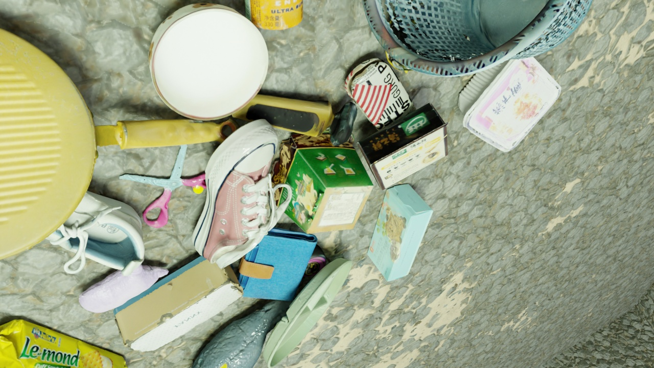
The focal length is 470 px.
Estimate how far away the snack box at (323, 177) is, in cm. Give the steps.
Edges: (274, 183), (372, 183)
Actual size ~ 13.3 cm
Size in pixels = 372 - 274 = 98 px
Depth = focal length * actual size / size in pixels = 470 * 13.3 / 98 = 63.8 cm
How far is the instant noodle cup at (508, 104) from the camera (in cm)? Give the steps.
Edges: (536, 59), (471, 133)
Actual size ~ 15.7 cm
Size in pixels = sqrt((536 - 471)**2 + (133 - 59)**2) = 98 px
Depth = focal length * actual size / size in pixels = 470 * 15.7 / 98 = 75.3 cm
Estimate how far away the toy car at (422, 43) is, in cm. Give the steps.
Edges: (380, 41), (475, 46)
Actual size ~ 12.2 cm
Size in pixels = sqrt((475 - 380)**2 + (46 - 41)**2) = 95 px
Depth = focal length * actual size / size in pixels = 470 * 12.2 / 95 = 60.4 cm
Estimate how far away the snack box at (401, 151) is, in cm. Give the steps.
Edges: (365, 169), (446, 124)
Actual size ~ 12.8 cm
Size in pixels = sqrt((446 - 365)**2 + (169 - 124)**2) = 93 px
Depth = focal length * actual size / size in pixels = 470 * 12.8 / 93 = 64.7 cm
